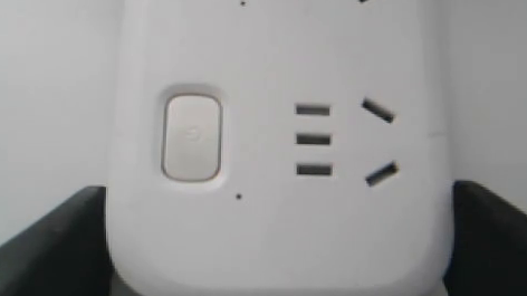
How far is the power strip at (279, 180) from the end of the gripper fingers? Roughly 20 mm.
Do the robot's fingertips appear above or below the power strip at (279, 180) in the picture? Below.
